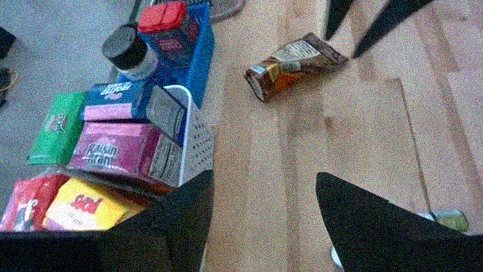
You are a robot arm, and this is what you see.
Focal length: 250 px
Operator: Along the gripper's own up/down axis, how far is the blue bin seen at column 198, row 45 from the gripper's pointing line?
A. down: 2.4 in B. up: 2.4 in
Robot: B. up: 2.4 in
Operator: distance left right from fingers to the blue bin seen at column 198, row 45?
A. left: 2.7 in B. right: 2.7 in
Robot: A. left: 2.7 in
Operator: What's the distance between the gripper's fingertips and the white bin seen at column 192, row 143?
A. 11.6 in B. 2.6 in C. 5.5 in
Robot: C. 5.5 in
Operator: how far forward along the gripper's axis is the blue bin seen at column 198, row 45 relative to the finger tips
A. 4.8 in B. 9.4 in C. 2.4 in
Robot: B. 9.4 in
